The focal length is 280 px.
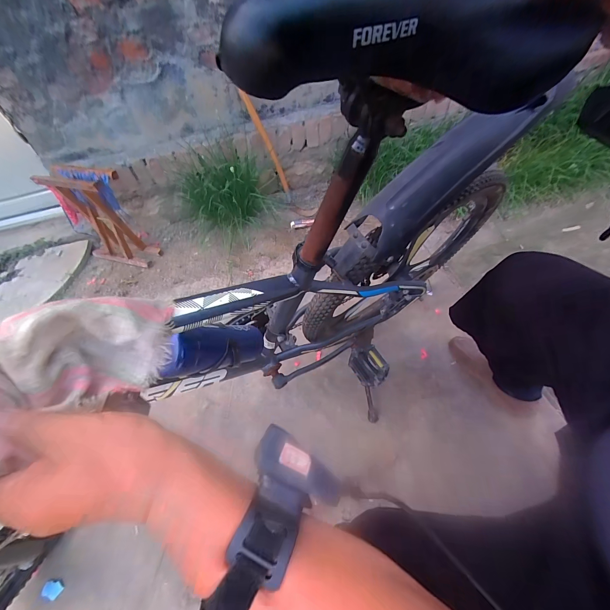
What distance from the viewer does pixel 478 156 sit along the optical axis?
346 mm

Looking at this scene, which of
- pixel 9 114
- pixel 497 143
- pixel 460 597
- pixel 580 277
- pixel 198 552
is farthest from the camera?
pixel 9 114

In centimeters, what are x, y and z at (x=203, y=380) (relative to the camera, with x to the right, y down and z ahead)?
(-15.6, 11.7, 43.4)

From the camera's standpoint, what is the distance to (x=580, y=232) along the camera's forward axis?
997 mm

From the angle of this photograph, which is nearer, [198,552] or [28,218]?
[198,552]

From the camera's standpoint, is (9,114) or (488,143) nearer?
(488,143)

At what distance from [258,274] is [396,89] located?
36.18 inches

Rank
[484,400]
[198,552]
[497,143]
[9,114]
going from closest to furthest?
[198,552], [497,143], [484,400], [9,114]

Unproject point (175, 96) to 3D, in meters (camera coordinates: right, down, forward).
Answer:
(-0.509, -0.816, 1.102)

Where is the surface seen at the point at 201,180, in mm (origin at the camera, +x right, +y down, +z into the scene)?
(-450, -543, 1224)

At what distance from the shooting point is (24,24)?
2.713 feet

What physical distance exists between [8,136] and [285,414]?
1.566m

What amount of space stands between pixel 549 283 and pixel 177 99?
1.360 meters

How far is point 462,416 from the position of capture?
0.724m

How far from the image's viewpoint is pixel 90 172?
3.175 ft

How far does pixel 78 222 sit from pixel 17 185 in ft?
1.388

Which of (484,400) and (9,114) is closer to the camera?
(484,400)

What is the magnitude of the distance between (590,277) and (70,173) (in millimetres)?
1465

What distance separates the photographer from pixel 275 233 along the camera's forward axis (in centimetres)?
117.0

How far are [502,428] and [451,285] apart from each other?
451mm

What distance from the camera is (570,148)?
95.6cm

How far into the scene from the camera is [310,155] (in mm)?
1313

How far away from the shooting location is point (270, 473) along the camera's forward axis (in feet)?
0.690
